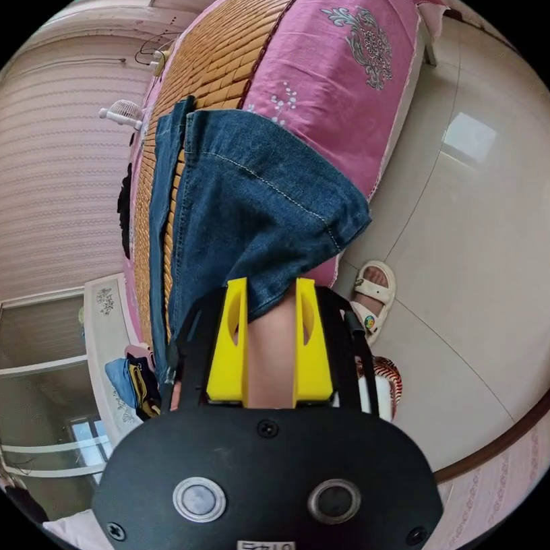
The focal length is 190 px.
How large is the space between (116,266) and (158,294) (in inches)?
85.65

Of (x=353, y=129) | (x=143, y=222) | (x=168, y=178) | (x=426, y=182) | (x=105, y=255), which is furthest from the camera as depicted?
(x=105, y=255)

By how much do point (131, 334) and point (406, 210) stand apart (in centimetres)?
216.1

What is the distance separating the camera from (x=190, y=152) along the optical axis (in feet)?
0.668

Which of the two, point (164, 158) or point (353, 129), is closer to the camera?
point (353, 129)

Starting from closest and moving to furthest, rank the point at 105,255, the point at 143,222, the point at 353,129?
the point at 353,129 → the point at 143,222 → the point at 105,255

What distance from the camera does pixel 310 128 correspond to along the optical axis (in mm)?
161

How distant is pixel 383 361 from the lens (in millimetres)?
564

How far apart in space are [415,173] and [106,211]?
98.33 inches

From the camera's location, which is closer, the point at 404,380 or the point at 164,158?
the point at 164,158

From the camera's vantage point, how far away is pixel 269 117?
0.157 meters

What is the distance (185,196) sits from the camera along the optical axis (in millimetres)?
235

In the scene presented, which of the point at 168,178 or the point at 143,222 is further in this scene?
the point at 143,222

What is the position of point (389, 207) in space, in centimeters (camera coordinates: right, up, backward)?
(38.2, 22.8, -54.6)

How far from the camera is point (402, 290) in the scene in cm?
54.8

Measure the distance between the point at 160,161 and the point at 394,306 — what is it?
0.828m

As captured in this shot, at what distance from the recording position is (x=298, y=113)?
153 mm

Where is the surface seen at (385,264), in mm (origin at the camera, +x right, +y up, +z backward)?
(379, 38, -583)

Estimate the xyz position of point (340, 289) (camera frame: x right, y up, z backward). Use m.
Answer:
(0.256, -0.056, -0.717)

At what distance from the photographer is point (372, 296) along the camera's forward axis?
1.854 ft

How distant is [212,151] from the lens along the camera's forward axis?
18.2cm

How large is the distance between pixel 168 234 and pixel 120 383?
1.086 meters

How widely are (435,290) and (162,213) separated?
77.7 centimetres
